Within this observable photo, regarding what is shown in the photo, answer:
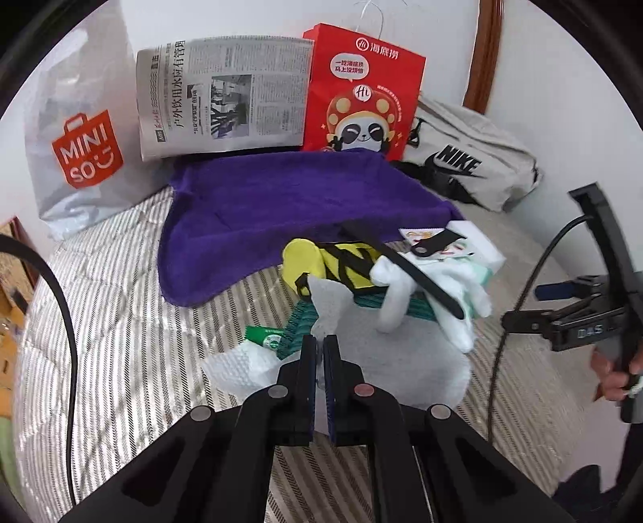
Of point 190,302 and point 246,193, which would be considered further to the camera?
point 246,193

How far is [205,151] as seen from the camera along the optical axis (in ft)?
0.959

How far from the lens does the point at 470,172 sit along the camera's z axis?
1.324 feet

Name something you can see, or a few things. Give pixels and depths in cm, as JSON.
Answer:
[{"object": "white dimpled cloth", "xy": [241, 364], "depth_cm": 13.8}]

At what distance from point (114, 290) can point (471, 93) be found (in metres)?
0.933

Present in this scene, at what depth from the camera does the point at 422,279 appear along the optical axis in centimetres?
18.1

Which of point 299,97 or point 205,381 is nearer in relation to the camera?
point 205,381

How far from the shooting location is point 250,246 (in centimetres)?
20.4

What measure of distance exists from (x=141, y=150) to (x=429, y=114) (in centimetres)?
51.4

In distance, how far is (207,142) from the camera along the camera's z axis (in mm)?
293

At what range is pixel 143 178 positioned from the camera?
0.265 metres

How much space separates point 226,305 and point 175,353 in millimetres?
57

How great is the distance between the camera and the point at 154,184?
29.3 cm

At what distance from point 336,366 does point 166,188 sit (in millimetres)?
381

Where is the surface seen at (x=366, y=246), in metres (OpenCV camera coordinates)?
(0.044, -0.030, 0.214)

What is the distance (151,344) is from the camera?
153 mm

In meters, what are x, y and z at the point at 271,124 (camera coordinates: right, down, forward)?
(-0.071, -0.244, 0.329)

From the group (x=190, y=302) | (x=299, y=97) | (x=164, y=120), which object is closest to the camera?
(x=190, y=302)
